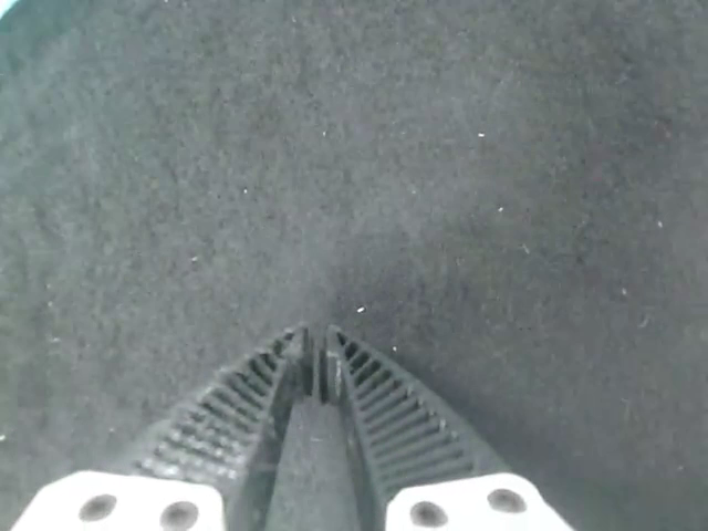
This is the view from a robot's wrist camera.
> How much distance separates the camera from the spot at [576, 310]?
12.6 cm
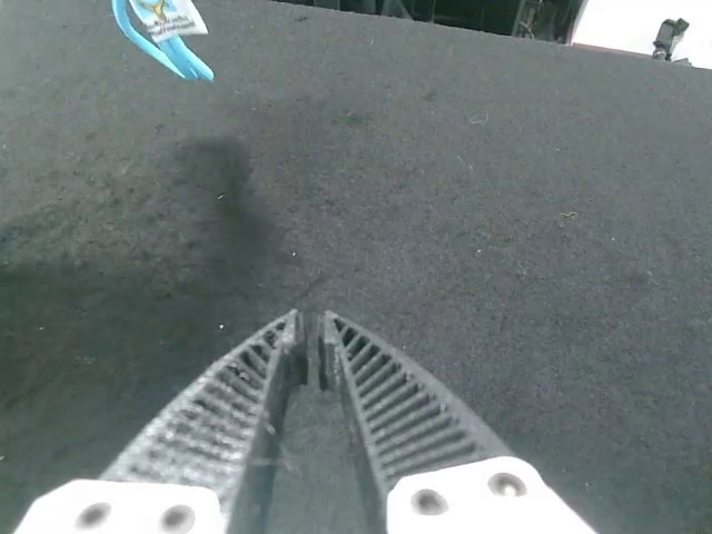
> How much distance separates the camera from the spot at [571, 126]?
31.3 cm
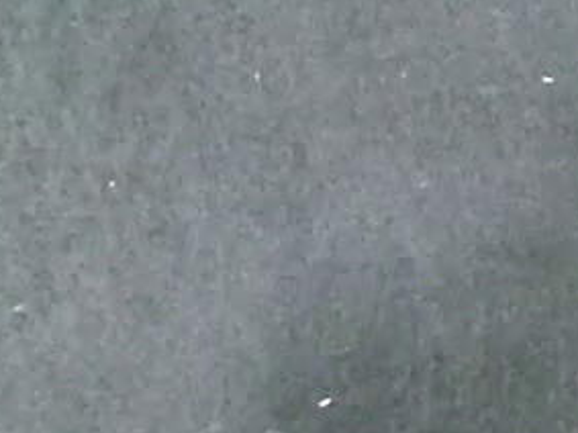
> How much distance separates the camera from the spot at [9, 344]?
14.2 cm
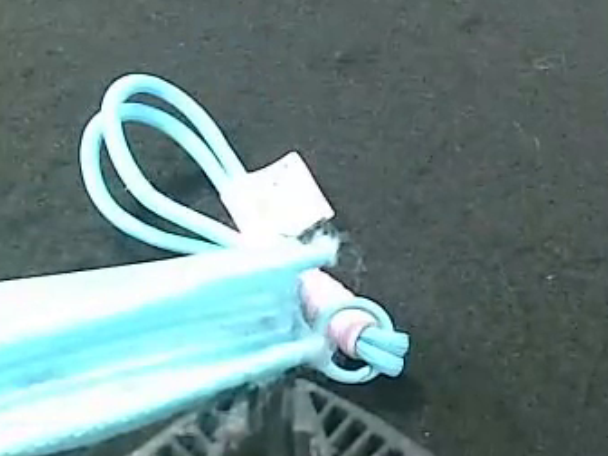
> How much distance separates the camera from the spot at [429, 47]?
32.9 cm
